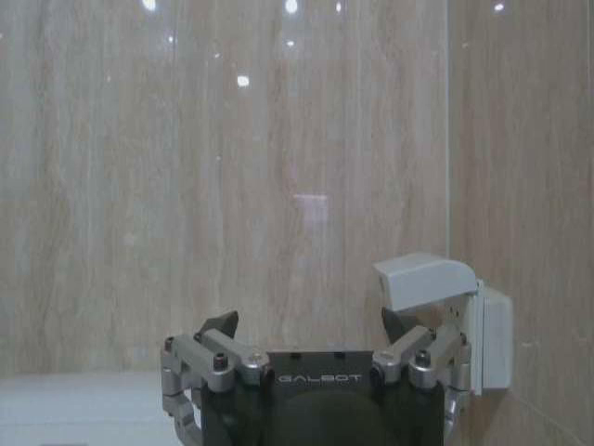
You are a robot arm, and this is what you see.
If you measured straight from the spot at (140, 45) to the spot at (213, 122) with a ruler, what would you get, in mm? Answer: 169 millimeters
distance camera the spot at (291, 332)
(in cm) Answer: 51.7 centimeters
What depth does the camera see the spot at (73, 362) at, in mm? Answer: 497 millimeters
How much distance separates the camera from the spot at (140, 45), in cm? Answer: 53.8 centimeters
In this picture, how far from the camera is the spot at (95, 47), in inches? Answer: 21.0 inches
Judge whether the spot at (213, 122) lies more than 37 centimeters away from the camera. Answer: Yep
